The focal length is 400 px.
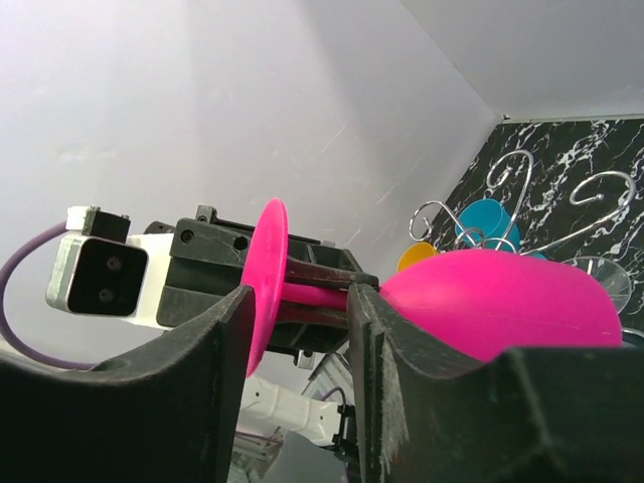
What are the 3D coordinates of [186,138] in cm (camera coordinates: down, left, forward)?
(-20.7, 26.3, 76.3)

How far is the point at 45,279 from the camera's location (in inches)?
29.01

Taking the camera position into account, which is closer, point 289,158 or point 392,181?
point 289,158

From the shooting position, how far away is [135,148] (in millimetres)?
736

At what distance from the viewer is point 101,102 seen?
0.696 meters

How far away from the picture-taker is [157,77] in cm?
71.8

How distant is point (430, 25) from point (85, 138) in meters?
0.740

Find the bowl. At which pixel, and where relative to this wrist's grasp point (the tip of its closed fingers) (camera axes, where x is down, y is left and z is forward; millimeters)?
[503,302], offset (7, -84, 16)

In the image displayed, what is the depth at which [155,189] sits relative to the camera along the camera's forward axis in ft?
2.516

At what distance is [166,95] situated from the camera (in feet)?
2.398

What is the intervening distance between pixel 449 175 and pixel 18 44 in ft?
2.977

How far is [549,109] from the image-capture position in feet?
2.820

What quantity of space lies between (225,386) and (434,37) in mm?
983

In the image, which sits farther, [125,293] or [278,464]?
[278,464]

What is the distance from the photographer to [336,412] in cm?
66.2

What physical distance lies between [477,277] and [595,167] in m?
0.705

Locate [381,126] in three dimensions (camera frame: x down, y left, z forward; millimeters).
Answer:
(-272, -135, 904)

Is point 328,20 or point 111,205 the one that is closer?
point 111,205
